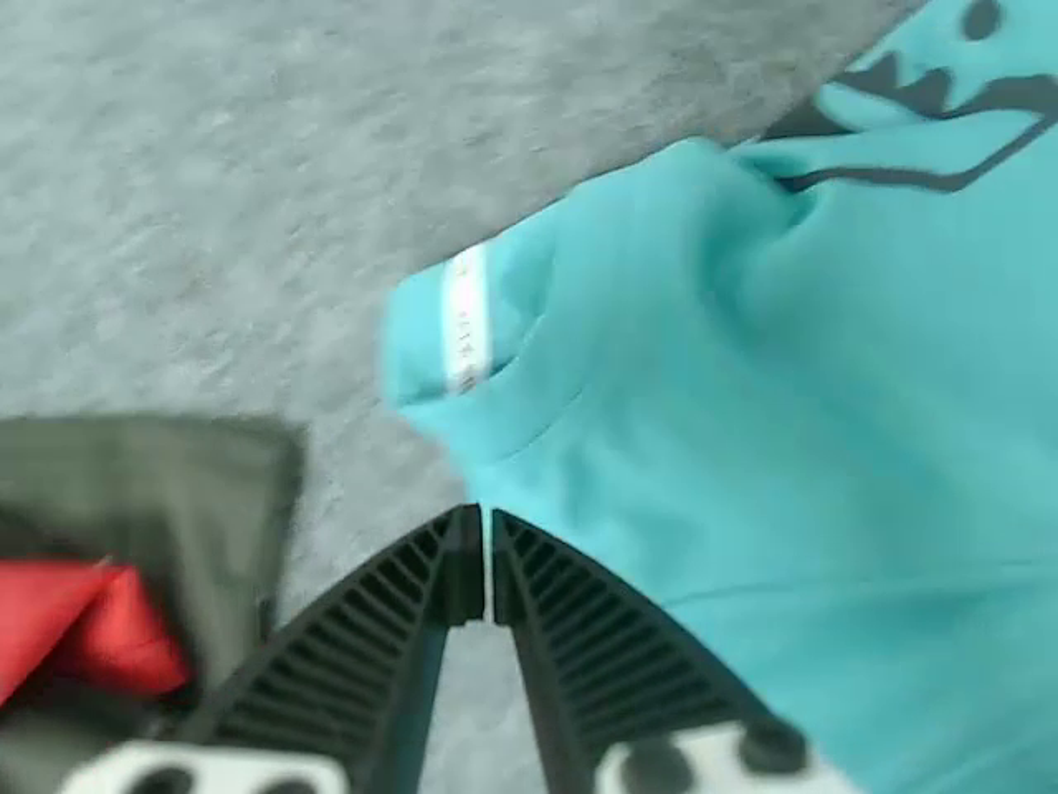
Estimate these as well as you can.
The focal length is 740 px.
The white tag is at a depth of 20.3 cm.
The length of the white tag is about 3.9 cm.
